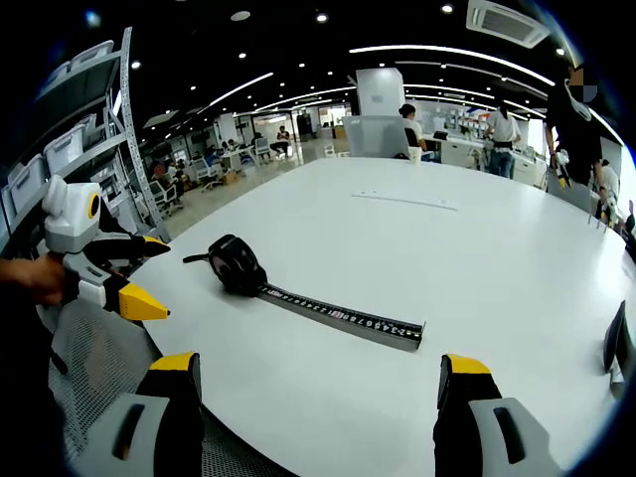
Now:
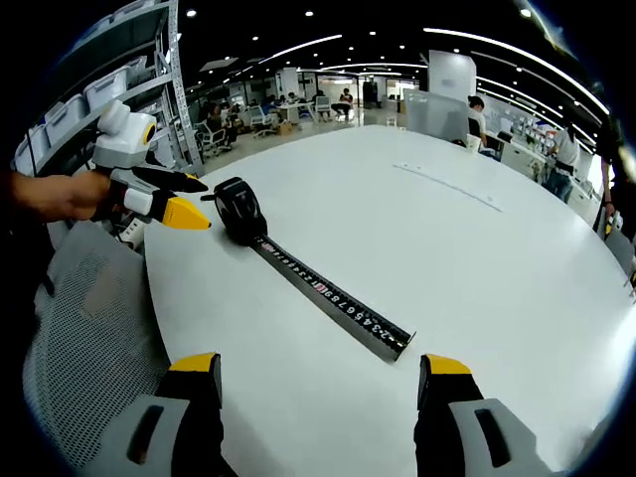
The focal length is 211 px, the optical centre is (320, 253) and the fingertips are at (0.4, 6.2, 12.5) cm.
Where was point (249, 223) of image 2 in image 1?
[250, 275]
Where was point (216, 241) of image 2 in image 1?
[219, 299]
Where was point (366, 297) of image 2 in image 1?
[374, 311]
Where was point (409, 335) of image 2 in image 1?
[421, 325]
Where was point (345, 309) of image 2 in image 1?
[364, 324]
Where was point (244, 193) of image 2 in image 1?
[243, 248]
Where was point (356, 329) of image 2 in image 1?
[377, 336]
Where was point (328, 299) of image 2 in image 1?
[347, 321]
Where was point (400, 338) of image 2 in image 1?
[415, 330]
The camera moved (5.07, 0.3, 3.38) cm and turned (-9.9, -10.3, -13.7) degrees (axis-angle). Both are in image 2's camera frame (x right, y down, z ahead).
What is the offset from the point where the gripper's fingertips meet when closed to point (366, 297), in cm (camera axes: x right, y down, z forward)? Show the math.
Match in image 1: (374, 311)
Lens distortion: small
Without the rotation = (374, 311) rotated by (9.9, 10.3, 13.7) degrees = (402, 291)
Parallax in x = 402 − 366 = 36 px
Pixels from centre = 402 − 320 = 82 px
Depth = (focal length × move right − pixels from centre × move ahead) / parallax = (211 × 5.07 − 82 × 3.38) / 36 = (1069.77 − 277.16) / 36 = 792.61 / 36 = 22.0 cm
Right of the camera ≈ 4.9 cm
Down from the camera ≈ 4.8 cm
From the fingertips = (right, down, depth) − fingertips = (4.9, 4.8, 22.0) − (0.4, 6.2, 12.5) = (4.5, -1.4, 9.5) cm
Is that point where the fingertips would close? no
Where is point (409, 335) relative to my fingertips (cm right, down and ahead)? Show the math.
Match in image 1: (421, 325)
Lens distortion: noticeable, but triangulation still works here
Without the rotation = (421, 325) rotated by (9.9, 10.3, 13.7) degrees = (447, 319)
Parallax in x = 447 − 409 = 38 px
Pixels from centre = 447 − 320 = 127 px
Depth = (focal length × move right − pixels from centre × move ahead) / parallax = (211 × 5.07 − 127 × 3.38) / 38 = (1069.77 − 429.26) / 38 = 640.51 / 38 = 16.9 cm
Right of the camera ≈ 8.1 cm
Down from the camera ≈ 7.5 cm
From the fingertips = (right, down, depth) − fingertips = (8.1, 7.5, 16.9) − (0.4, 6.2, 12.5) = (7.7, 1.3, 4.4) cm
Is that point where the fingertips would close? no
